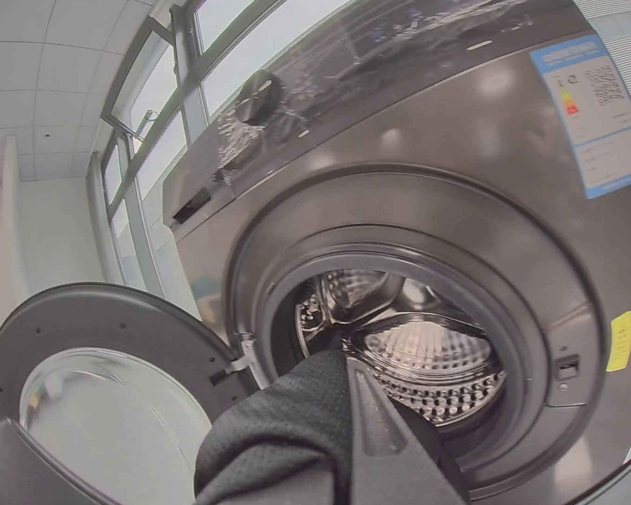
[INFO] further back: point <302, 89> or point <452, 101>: Point <302, 89>.
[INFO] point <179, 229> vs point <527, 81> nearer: Point <527, 81>.
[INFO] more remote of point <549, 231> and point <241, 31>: Point <241, 31>.
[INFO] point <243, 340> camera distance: 363 millimeters.
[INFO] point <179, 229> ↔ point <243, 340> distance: 213 millimeters.
